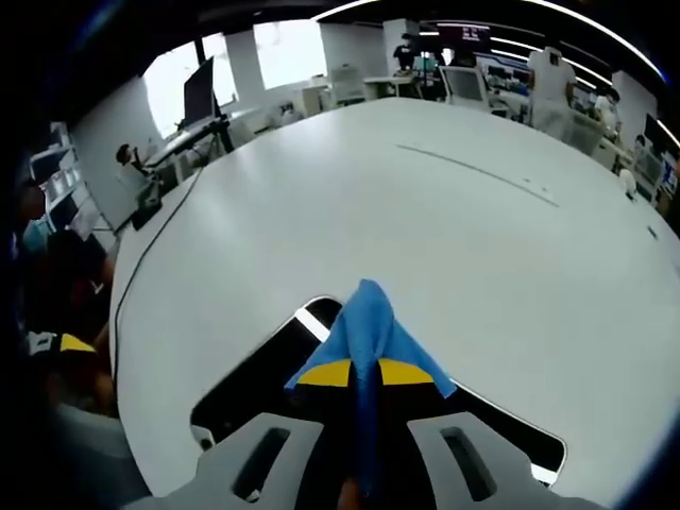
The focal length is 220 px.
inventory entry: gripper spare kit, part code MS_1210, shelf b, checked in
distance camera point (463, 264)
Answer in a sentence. Point (463, 264) has a depth from the camera of 178 mm.
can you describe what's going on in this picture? a gripper with pale fingers and yellow-and-black parts is holding a piece of blue fabric over a big white surface, with a dark, rounded object with white stripes just behind it. around the edges there are people, desks, chairs and screens in a busy room. bright windows and strips of ceiling light show up at the top, and the wide lens bends everything.
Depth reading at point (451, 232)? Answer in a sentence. From where the picture was taken, point (451, 232) is about 206 mm away.
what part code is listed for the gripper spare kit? the part code listed is MS_1210.
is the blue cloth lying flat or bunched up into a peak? bunched up into a peak
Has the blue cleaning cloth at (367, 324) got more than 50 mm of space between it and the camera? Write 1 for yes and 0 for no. 1
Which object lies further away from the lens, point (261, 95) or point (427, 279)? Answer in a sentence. Measured from the camera, the farther of point (261, 95) and point (427, 279) is point (261, 95).
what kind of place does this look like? an open office or workspace
